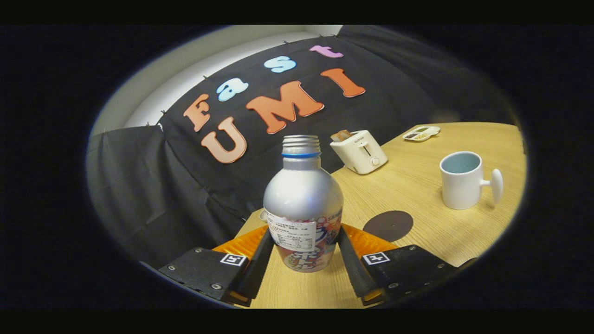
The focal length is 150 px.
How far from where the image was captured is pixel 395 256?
0.062 meters

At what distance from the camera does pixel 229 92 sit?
73.5 centimetres

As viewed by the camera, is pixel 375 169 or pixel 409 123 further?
pixel 409 123

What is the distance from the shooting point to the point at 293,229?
97mm

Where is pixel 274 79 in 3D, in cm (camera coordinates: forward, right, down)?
(68.4, -14.5, -60.2)

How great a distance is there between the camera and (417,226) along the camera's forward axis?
0.598 ft

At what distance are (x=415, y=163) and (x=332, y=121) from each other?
0.517 meters

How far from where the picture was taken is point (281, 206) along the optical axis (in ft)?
0.316

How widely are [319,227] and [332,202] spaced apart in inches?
0.85

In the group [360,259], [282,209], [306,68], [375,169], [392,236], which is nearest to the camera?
[360,259]

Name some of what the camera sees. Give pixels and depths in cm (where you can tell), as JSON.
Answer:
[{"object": "bottle", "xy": [303, 204], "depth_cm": 9.3}, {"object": "flat plate", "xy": [389, 226]}]

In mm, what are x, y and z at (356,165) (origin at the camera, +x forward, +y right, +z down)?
(472, 181, -27)

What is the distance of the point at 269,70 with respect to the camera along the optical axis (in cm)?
66.6

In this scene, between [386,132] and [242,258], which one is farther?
[386,132]

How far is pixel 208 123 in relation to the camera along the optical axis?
2.692 ft

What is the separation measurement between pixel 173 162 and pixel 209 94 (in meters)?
0.616

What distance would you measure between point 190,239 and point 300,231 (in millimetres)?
1019

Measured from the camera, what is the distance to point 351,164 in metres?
0.507
